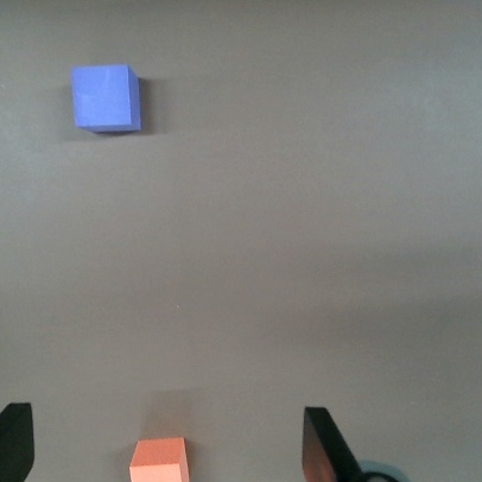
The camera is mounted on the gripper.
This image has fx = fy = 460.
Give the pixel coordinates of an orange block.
(159, 475)
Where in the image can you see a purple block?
(105, 97)
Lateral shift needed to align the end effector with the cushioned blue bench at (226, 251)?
not in view
